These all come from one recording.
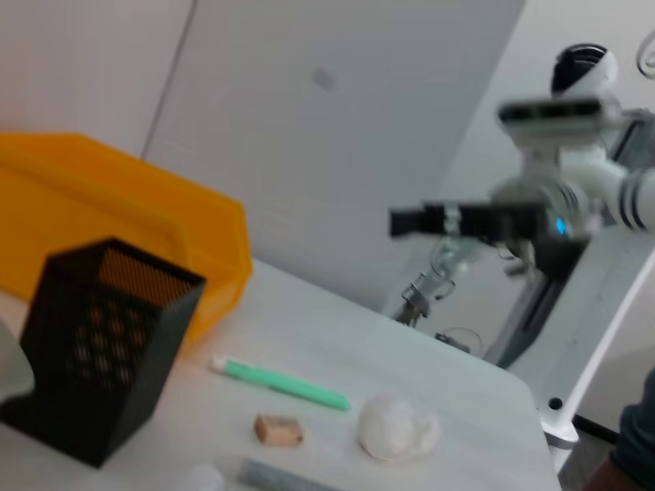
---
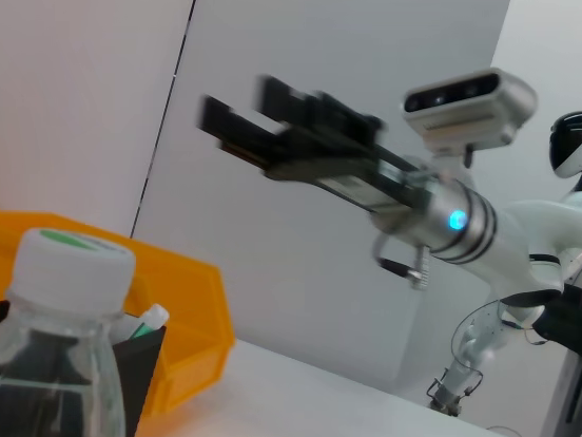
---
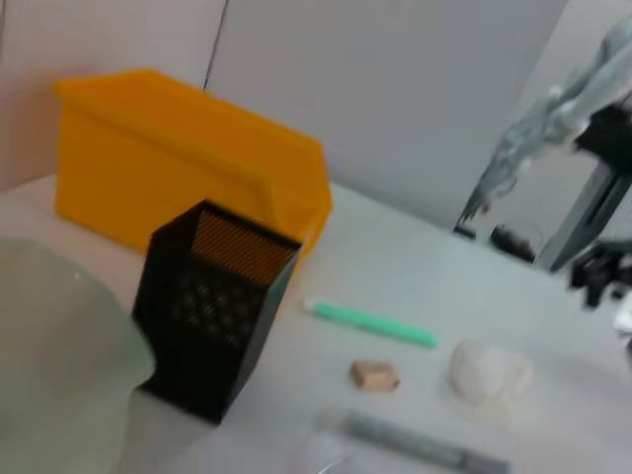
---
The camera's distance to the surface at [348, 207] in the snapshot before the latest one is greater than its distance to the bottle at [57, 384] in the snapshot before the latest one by 66.4 centimeters.
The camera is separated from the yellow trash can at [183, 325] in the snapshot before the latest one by 57.8 centimeters.
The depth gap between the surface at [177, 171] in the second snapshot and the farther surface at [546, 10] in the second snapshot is 157.9 centimeters.
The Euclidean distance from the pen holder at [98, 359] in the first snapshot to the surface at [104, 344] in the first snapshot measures 1.0 centimeters.
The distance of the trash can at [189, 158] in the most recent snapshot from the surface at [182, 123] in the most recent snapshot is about 13.9 centimeters.
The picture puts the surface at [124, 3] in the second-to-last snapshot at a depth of 74.7 centimeters.
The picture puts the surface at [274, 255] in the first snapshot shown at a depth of 90.5 centimeters.
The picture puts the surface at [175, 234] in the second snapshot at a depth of 90.8 centimeters.
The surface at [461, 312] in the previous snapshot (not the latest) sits 256.3 centimeters from the camera.
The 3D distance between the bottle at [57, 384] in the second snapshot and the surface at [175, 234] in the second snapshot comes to 73.6 centimeters.
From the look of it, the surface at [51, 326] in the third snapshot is 36.2 centimeters from the camera.
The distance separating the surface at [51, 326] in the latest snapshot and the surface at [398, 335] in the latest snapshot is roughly 28.1 centimeters.
